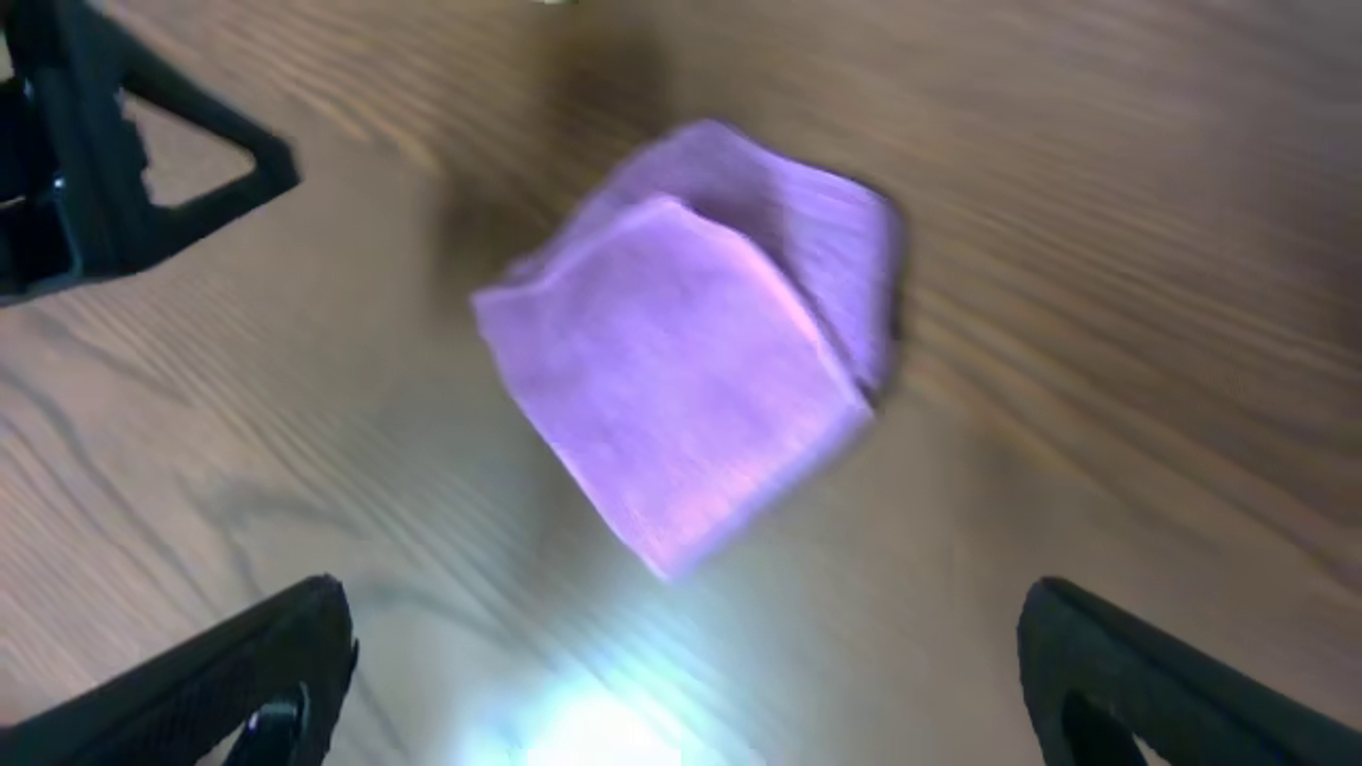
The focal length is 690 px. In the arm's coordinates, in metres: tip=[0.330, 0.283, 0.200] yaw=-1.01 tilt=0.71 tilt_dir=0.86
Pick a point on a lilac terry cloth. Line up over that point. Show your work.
Lilac terry cloth: at (692, 343)
Where the gripper would land: (796, 582)
Error right in the image ≈ -0.035 m
Error up in the image ≈ 0.094 m
Image right, in the arm's axes = (cos(yaw), sin(yaw)) = (cos(-1.01), sin(-1.01)) = (0.532, -0.847)
Image up, in the arm's axes = (-sin(yaw), cos(yaw)) = (0.847, 0.532)
Move = error right * image right + error up * image up = -0.035 * (0.532, -0.847) + 0.094 * (0.847, 0.532) = (0.061, 0.080) m
Target = tip + move = (0.330, 0.283) + (0.061, 0.080) = (0.391, 0.363) m
Length of the move = sqrt(0.061^2 + 0.080^2) = 0.101 m
Lined up before moving (within 0.02 m)? 0.101 >= 0.02, so no
